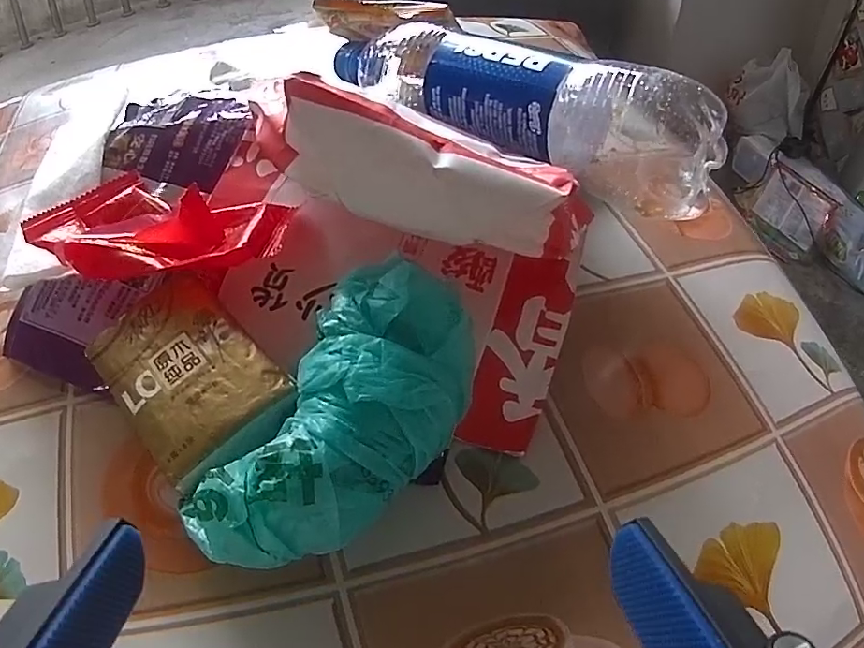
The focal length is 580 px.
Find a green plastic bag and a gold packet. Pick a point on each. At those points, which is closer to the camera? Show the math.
Green plastic bag: pixel (344, 423), depth: about 15.7 cm
Gold packet: pixel (184, 384), depth: about 18.6 cm
Compare the depths: 15.7 < 18.6
Answer: green plastic bag
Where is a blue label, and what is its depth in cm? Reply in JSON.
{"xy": [540, 108], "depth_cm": 22.3}
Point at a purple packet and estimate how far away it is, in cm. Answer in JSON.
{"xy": [184, 140], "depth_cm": 25.3}
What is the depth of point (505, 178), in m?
0.166
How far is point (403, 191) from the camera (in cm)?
17.1
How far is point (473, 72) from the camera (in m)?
0.242
